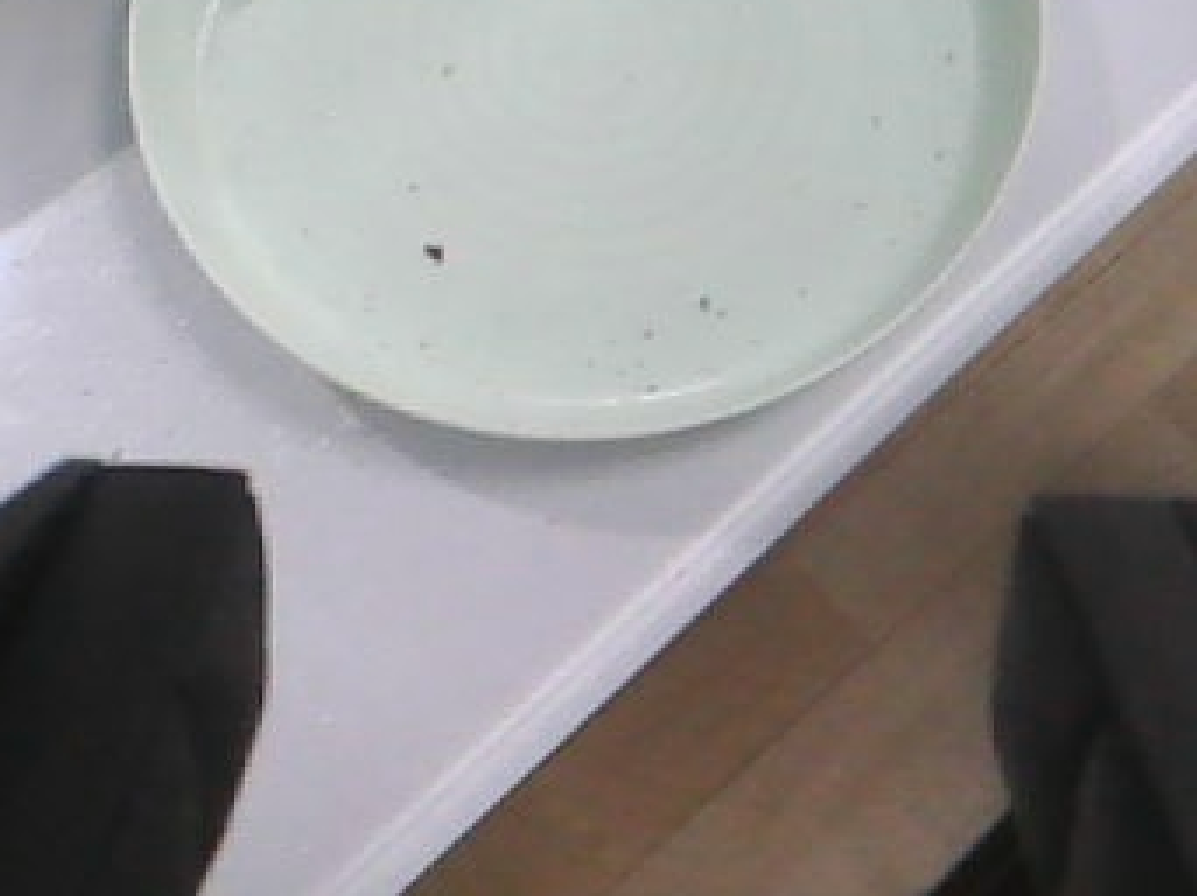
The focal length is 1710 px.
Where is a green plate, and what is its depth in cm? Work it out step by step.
Position in the image: (586, 5)
Endpoints: (131, 43), (1037, 43)
Span in pixels = 1037 - 131 = 906 px
Real span: about 18.2 cm
Distance from the camera = focal length * real span / span in pixels = 1710 * 18.2 / 906 = 34.4 cm
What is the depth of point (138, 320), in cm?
34.9
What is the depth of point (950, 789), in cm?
103.0
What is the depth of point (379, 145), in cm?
35.4
